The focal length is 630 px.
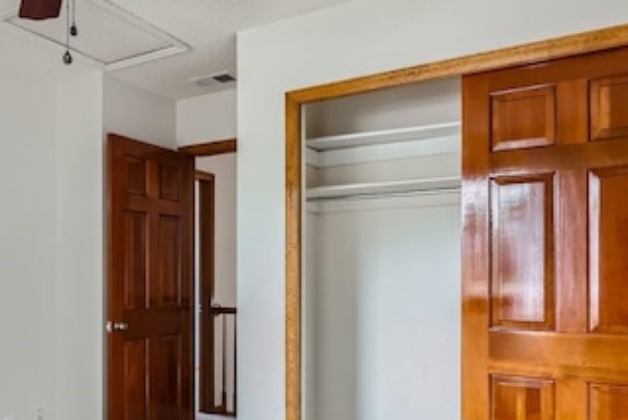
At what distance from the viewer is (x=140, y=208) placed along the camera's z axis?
12.3 ft

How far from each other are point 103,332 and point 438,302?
188 cm

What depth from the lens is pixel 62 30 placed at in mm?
3067

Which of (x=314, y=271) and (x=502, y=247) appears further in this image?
(x=314, y=271)

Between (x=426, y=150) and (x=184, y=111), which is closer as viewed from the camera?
(x=426, y=150)

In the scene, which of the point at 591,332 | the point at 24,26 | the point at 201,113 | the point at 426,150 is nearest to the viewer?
the point at 591,332

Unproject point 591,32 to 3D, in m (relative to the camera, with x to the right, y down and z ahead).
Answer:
(0.95, -0.61, 2.55)

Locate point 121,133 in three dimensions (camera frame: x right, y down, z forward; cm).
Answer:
(-119, -48, 383)

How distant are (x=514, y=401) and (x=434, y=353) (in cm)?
85

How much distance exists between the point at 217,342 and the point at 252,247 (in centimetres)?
273

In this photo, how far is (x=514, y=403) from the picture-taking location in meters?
2.57

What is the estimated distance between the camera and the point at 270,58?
3.12m

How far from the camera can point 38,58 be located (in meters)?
3.43

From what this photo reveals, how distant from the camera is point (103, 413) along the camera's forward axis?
348 cm

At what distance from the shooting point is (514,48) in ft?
8.72

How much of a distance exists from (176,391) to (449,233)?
1.97 metres

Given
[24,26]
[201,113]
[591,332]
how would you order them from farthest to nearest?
[201,113] > [24,26] > [591,332]

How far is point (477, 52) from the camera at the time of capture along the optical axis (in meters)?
2.72

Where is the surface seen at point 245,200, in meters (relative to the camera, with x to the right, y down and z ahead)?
(-0.34, -0.04, 3.10)

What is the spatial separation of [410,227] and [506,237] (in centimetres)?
92

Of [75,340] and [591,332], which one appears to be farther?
[75,340]

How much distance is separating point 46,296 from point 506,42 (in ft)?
9.11

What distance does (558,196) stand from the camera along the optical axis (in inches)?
101
